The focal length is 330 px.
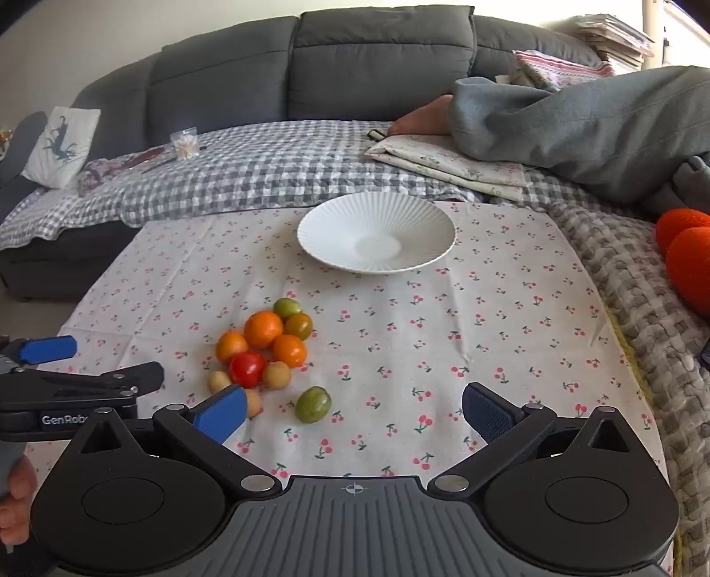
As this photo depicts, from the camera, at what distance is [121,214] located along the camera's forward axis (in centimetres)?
61.4

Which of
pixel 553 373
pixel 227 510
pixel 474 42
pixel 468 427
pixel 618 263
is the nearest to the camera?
pixel 227 510

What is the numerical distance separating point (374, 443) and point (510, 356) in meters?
0.170

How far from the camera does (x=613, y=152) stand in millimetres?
429

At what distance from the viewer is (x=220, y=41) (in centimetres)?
85.7

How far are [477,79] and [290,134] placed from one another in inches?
20.25

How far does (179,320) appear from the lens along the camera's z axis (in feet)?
1.296

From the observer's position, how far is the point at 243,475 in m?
0.059

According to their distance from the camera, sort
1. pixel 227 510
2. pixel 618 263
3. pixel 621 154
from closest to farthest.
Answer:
pixel 227 510, pixel 618 263, pixel 621 154

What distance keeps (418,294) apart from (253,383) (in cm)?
22.1

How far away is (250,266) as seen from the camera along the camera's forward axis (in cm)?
46.3

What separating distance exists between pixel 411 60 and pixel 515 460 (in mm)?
1088

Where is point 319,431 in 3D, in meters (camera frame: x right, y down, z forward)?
(-0.033, 0.110, 0.279)

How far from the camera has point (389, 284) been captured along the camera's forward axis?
422 millimetres

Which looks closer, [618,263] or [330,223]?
[618,263]

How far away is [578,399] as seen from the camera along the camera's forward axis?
26.6cm

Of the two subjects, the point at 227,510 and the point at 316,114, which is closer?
the point at 227,510

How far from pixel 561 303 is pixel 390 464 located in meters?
0.291

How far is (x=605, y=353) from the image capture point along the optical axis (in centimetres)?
29.6

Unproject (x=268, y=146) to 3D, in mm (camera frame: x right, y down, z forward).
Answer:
(-210, -388, 713)

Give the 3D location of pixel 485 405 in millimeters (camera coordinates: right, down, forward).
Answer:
(45, 34, 106)

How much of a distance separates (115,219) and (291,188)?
1.510ft

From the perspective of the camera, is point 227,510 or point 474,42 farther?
point 474,42
